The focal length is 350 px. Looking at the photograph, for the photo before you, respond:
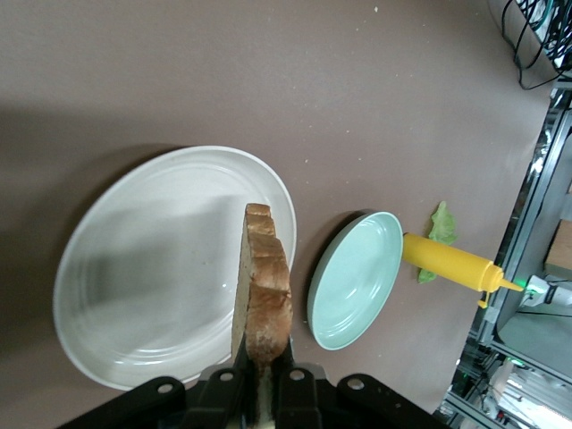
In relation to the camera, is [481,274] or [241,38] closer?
[241,38]

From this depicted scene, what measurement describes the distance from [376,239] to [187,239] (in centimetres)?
30.1

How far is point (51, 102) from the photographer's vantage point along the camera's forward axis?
0.188m

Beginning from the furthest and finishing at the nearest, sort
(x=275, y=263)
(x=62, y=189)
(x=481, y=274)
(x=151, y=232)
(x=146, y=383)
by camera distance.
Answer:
(x=481, y=274) > (x=151, y=232) > (x=62, y=189) > (x=275, y=263) > (x=146, y=383)

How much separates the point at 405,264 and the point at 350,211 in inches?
9.69

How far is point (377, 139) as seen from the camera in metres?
0.433

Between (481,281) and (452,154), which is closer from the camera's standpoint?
(481,281)

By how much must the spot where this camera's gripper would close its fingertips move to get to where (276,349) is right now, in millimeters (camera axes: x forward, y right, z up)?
(-40, 6, 15)

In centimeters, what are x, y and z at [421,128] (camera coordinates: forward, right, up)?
(50.7, 19.5, 13.2)

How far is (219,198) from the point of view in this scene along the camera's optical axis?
280mm

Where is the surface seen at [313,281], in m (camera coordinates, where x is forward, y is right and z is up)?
(0.408, 0.028, -0.075)

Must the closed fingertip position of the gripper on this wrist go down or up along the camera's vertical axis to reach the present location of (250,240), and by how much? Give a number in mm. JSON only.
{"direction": "up", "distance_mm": 52}

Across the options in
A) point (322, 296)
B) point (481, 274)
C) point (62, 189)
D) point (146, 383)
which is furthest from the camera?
point (481, 274)

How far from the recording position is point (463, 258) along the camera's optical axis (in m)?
0.511

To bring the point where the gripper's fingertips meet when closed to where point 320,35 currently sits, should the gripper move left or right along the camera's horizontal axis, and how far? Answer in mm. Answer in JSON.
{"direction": "right", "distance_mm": 39}

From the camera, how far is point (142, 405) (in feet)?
0.330

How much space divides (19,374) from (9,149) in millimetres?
143

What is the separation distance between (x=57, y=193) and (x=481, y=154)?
78.7cm

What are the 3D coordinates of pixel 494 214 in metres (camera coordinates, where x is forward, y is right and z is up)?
(1.013, 0.605, 0.009)

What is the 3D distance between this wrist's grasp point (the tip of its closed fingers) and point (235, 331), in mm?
30

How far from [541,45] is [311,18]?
809 mm

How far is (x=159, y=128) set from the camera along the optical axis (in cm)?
23.5

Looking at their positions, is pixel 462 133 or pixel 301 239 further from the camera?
pixel 462 133

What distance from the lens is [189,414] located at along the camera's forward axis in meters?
0.090

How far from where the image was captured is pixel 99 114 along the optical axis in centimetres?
20.7

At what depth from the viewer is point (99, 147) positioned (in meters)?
0.213

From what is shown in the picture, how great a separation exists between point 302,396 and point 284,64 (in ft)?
0.870
